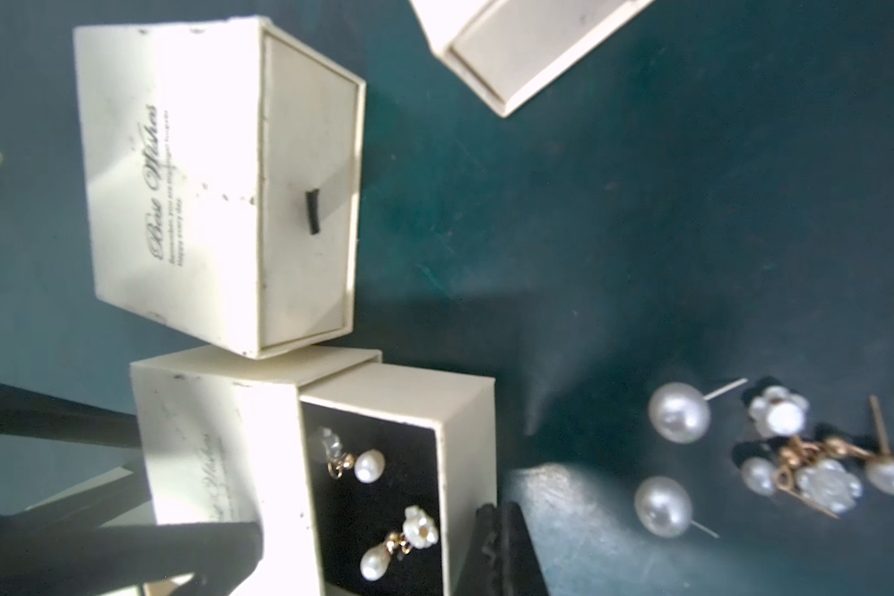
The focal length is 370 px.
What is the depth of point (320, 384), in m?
0.108
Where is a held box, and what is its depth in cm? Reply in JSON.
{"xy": [187, 170], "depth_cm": 10.3}
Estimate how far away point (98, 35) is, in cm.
10.7
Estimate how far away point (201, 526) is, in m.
0.104
